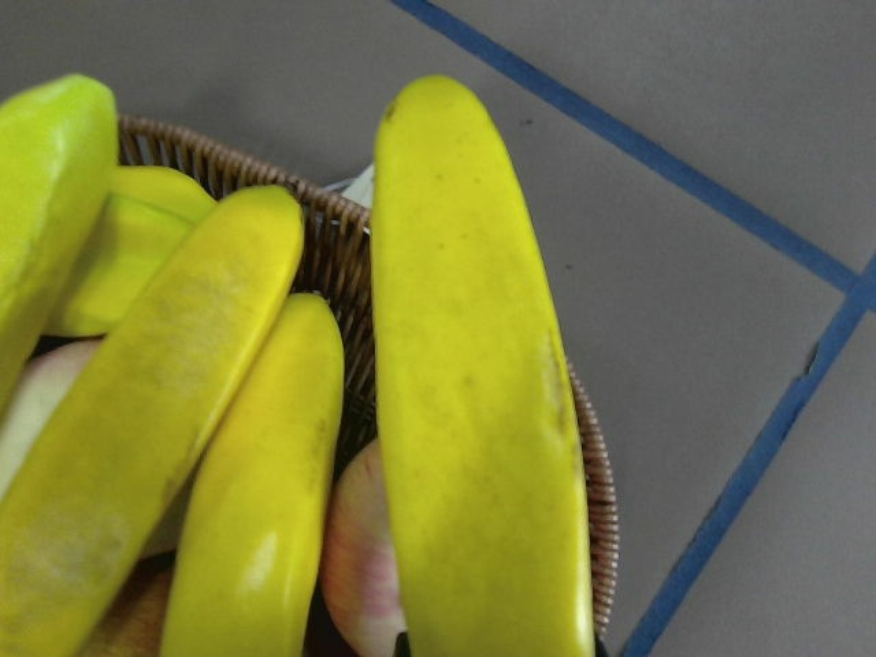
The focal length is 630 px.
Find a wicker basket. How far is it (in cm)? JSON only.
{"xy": [336, 263], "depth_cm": 20.9}
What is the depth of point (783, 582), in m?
0.28
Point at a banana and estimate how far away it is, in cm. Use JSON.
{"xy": [475, 407], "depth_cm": 10.5}
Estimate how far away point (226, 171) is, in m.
0.20
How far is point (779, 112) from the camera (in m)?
0.30
